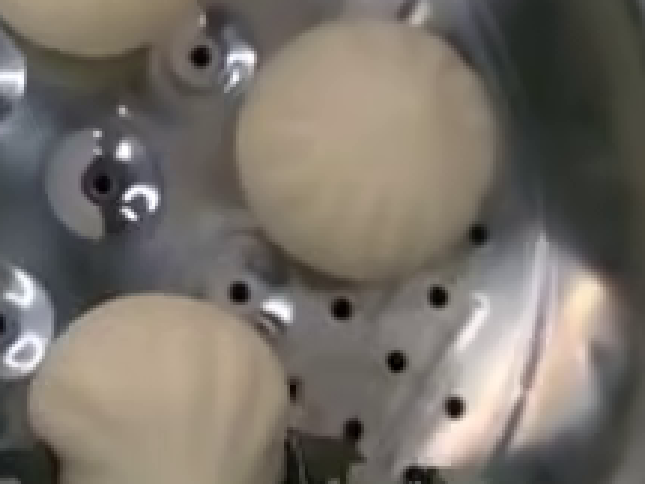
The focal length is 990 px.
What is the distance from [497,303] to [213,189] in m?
0.089

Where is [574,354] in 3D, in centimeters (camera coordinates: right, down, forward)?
(6.6, 3.0, 28.3)

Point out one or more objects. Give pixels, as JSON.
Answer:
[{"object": "steamed baozi", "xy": [156, 422]}]

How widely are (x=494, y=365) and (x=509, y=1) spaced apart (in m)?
0.106

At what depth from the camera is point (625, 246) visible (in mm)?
280

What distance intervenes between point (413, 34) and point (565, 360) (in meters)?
0.098

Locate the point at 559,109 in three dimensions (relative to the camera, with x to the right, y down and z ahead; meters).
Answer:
(0.066, -0.038, 0.299)

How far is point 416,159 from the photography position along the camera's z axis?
26.6 centimetres

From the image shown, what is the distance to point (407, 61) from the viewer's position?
273 mm

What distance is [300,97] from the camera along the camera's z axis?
267 mm

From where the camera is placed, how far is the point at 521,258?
0.303 m

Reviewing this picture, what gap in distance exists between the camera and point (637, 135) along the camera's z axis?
0.282 m

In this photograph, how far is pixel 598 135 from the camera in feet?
0.953

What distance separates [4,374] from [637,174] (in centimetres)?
17.9

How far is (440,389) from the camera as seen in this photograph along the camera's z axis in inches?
11.70
